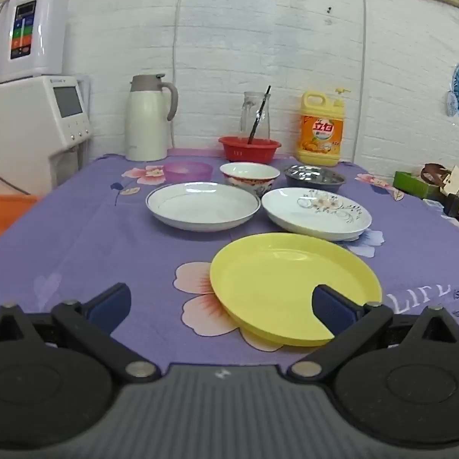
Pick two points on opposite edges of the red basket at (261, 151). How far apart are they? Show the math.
True size ≈ 14.3 cm
Opposite edges: (224, 148), (275, 151)
Size in pixels = √((275 − 224)² + (151 − 148)²) = 51 px
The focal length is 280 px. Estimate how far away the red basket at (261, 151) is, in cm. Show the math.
Depth = focal length × true size / size in pixels = 280 × 14.3 / 51 = 78.5 cm
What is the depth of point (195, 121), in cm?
88.3
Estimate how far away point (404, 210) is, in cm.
52.9
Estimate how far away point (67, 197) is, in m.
0.486
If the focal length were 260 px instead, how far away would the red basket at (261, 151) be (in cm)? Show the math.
Depth = focal length × true size / size in pixels = 260 × 14.3 / 51 = 72.9 cm
